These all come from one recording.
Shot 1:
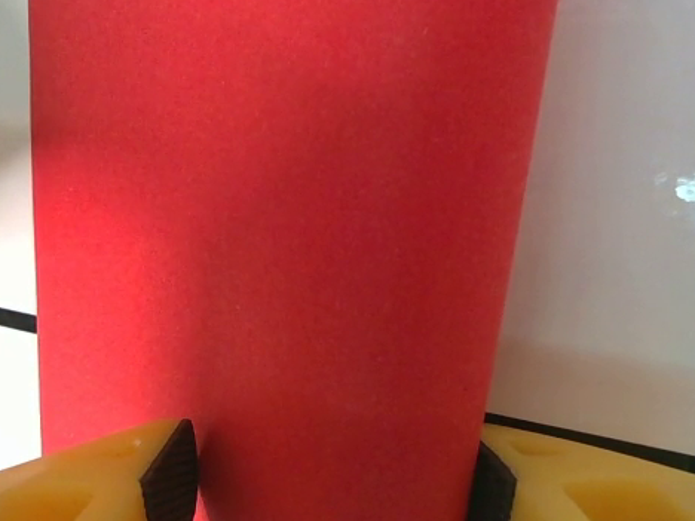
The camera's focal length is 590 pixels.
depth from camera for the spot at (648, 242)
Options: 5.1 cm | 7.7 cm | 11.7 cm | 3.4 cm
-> 7.7 cm
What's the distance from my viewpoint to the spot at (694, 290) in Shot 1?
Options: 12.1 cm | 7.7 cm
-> 7.7 cm
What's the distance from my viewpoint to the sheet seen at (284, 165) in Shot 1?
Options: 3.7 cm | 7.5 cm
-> 7.5 cm
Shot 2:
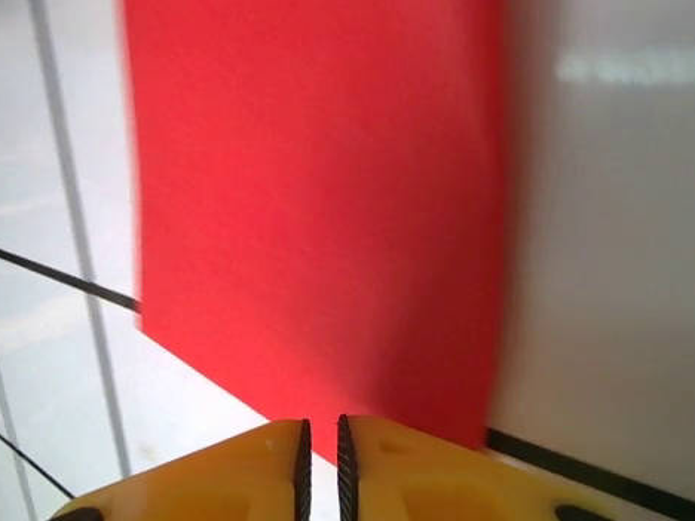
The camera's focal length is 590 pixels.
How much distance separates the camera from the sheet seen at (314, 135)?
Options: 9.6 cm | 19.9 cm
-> 9.6 cm
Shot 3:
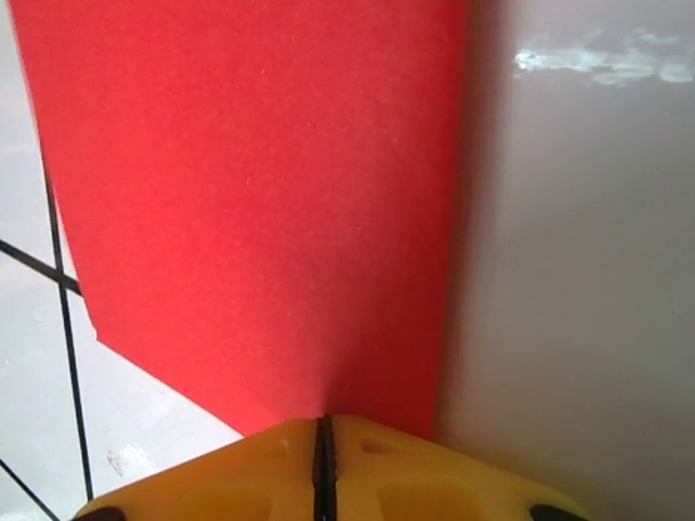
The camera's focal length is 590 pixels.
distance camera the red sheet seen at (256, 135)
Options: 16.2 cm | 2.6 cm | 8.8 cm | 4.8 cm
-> 8.8 cm
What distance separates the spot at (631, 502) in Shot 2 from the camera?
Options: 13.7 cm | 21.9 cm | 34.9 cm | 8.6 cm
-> 8.6 cm
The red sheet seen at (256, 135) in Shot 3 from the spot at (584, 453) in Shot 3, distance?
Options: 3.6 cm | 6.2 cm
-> 6.2 cm
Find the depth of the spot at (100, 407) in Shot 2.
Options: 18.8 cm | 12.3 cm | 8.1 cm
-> 18.8 cm
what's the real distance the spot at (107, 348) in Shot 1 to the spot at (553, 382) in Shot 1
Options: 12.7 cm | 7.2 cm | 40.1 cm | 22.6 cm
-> 7.2 cm
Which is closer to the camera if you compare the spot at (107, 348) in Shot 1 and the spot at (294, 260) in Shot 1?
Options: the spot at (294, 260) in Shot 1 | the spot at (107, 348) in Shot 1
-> the spot at (294, 260) in Shot 1
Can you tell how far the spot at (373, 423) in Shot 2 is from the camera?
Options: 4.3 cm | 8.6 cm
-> 8.6 cm
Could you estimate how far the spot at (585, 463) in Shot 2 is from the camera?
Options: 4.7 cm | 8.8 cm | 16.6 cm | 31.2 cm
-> 8.8 cm
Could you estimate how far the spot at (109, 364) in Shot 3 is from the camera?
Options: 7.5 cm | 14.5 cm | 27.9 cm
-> 14.5 cm
